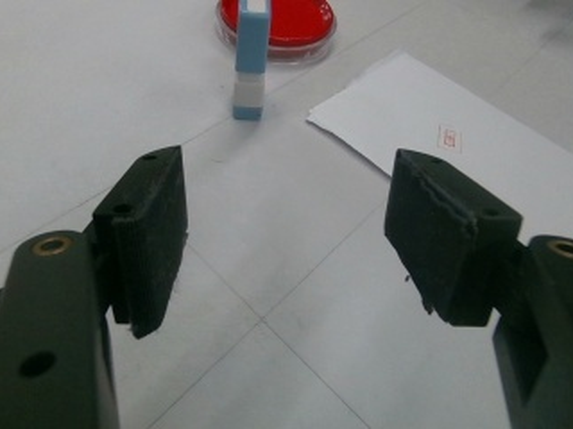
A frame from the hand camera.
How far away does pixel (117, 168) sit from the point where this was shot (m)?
0.176
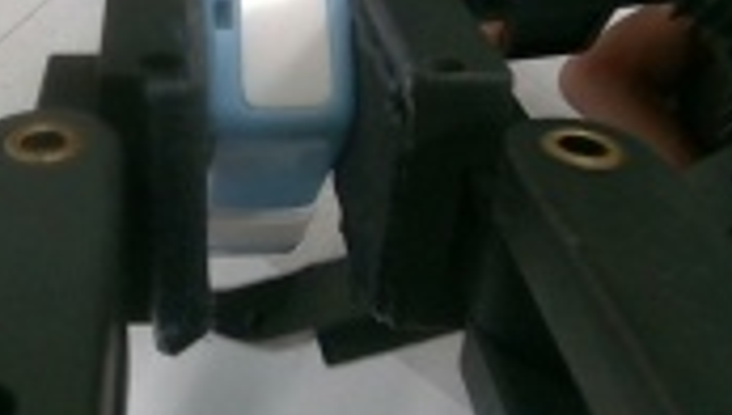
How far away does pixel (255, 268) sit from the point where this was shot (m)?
0.198
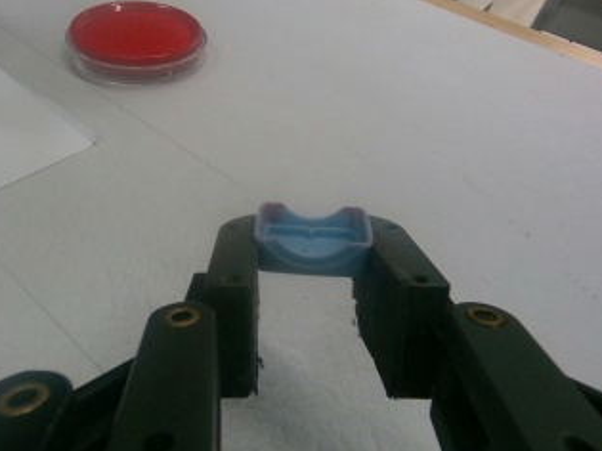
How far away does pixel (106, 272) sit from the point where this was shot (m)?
0.145
